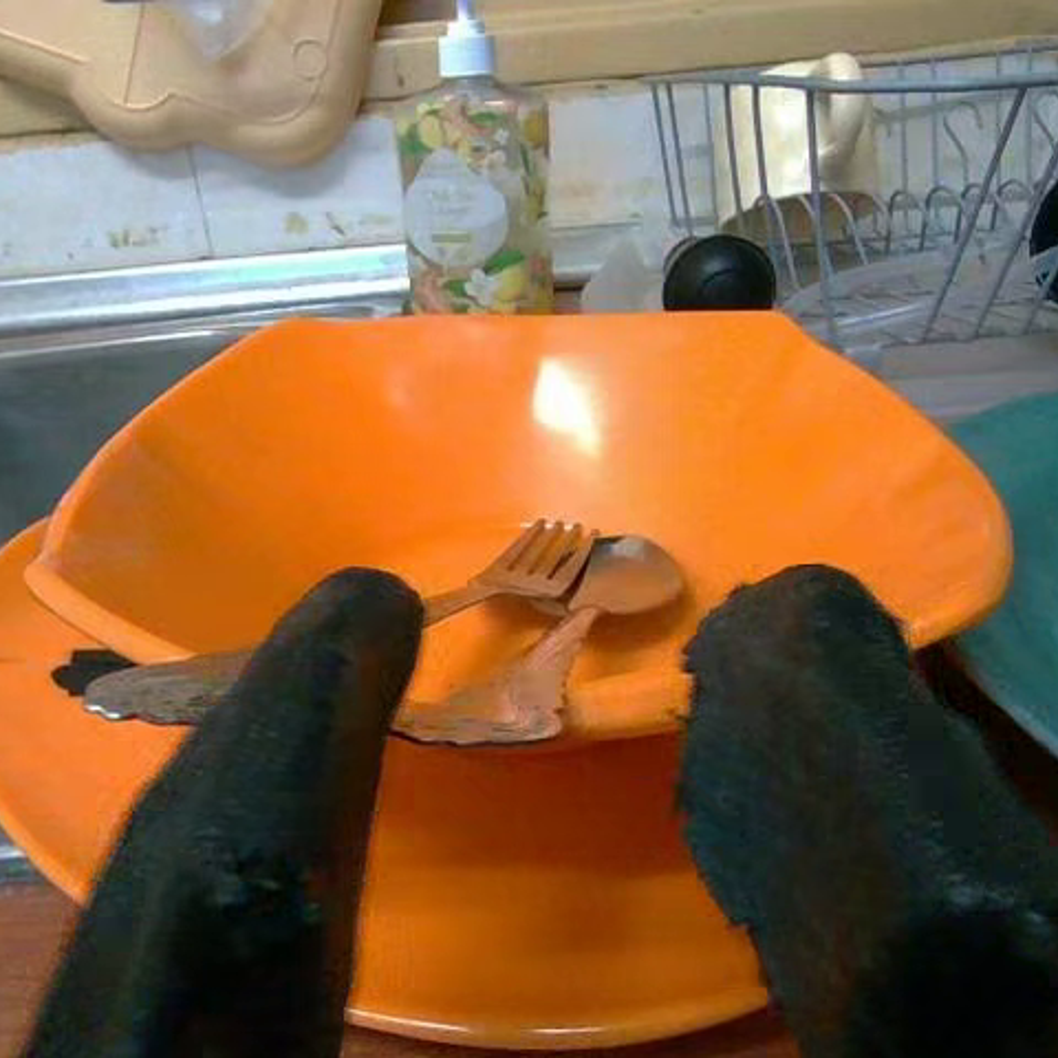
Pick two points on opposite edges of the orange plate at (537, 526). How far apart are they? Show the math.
Actual size ≈ 17.1 cm
Opposite edges: (46, 535), (1003, 519)
Size in the image = √((1003 - 46)² + (535 - 519)²) = 957 px
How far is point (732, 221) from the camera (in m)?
0.480
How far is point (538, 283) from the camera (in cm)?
48.0
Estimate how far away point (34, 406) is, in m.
0.540
